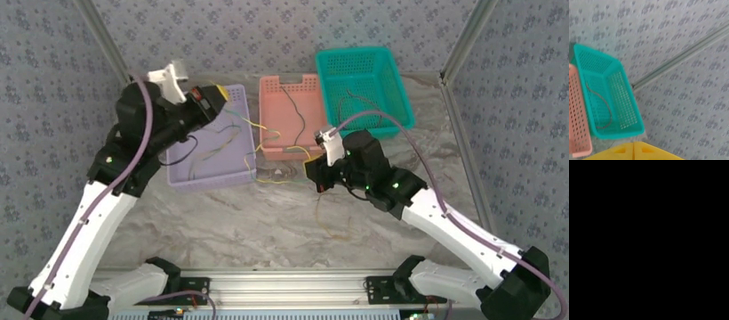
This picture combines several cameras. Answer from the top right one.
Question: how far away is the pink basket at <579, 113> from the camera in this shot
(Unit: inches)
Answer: It's about 20.1 in away.

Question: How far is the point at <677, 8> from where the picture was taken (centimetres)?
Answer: 66.4 cm from the camera.

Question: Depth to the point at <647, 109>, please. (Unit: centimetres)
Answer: Estimated at 98.3 cm.

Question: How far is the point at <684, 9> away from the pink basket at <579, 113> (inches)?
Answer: approx 20.9 in

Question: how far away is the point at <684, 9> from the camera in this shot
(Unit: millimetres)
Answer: About 679 mm from the camera.

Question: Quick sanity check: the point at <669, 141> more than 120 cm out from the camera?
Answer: No

